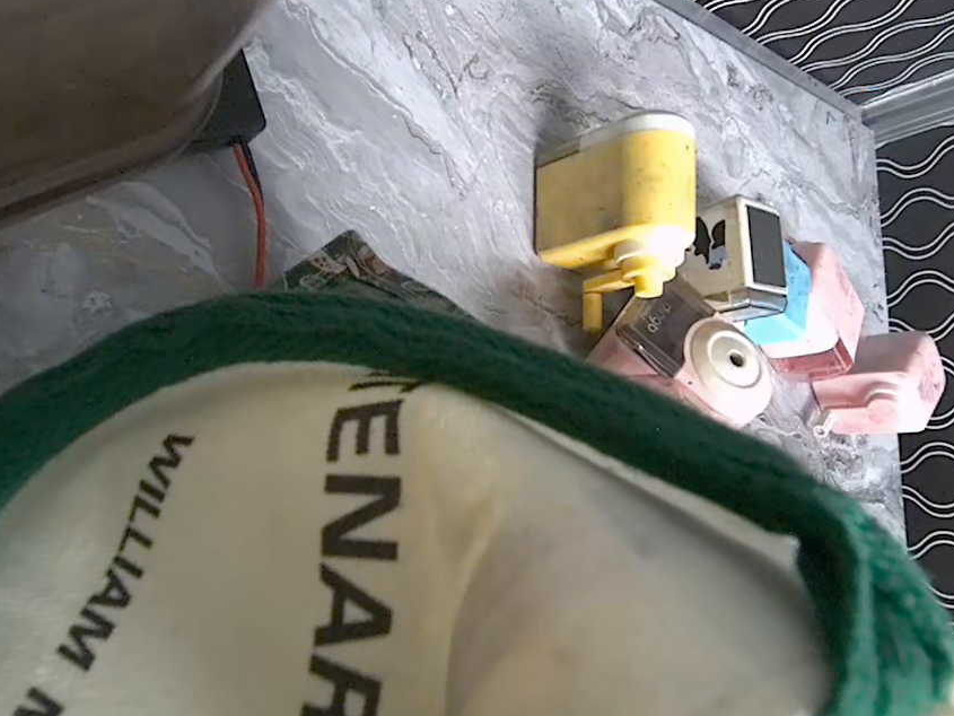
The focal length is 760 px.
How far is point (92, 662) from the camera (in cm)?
12.9
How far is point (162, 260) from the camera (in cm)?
29.1
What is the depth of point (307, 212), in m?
0.334
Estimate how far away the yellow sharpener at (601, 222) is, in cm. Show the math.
True size ≈ 8.6 cm
Opposite edges: (535, 222), (693, 222)
Apparent size = 693 − 535 = 158 px
Depth = focal length × true size / apparent size = 760 × 8.6 / 158 = 41.4 cm
